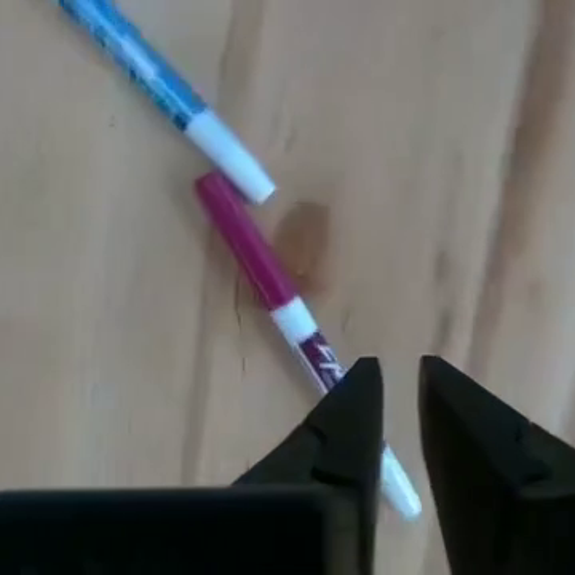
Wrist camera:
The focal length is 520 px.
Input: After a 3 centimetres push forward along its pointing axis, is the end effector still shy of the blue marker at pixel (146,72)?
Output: yes
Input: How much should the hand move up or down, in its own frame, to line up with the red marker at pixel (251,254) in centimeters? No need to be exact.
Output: up: 1 centimetre
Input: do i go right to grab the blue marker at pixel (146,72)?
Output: no
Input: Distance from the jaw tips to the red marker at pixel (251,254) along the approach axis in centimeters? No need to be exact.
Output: 6 centimetres
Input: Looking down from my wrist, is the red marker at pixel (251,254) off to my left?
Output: yes
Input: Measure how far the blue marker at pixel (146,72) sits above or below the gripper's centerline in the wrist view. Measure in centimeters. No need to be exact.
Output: up: 6 centimetres
